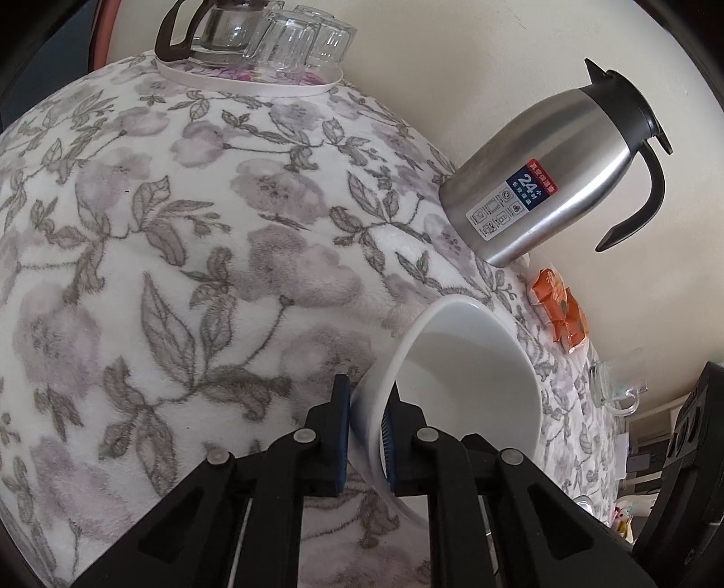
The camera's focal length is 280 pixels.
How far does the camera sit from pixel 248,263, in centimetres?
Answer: About 14.5 cm
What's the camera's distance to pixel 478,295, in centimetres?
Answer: About 23.6 cm
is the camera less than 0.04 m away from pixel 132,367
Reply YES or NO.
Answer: NO
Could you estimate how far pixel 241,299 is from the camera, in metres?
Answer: About 0.138 m
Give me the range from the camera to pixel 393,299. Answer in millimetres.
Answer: About 189 mm
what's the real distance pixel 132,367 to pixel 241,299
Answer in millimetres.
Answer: About 70 mm
